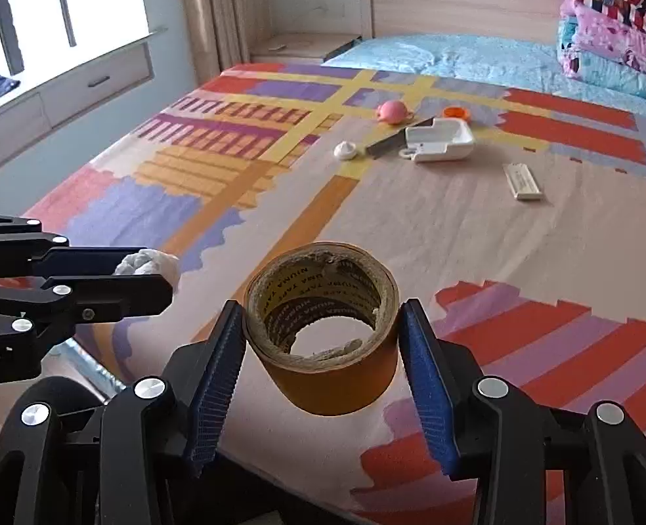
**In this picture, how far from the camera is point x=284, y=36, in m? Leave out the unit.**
2.060

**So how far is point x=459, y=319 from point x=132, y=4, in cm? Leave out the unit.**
190.2

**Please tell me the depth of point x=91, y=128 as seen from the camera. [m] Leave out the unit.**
1.389

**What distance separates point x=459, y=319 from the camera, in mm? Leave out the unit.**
232

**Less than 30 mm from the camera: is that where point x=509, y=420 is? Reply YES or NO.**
NO

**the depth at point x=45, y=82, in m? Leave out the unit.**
1.132

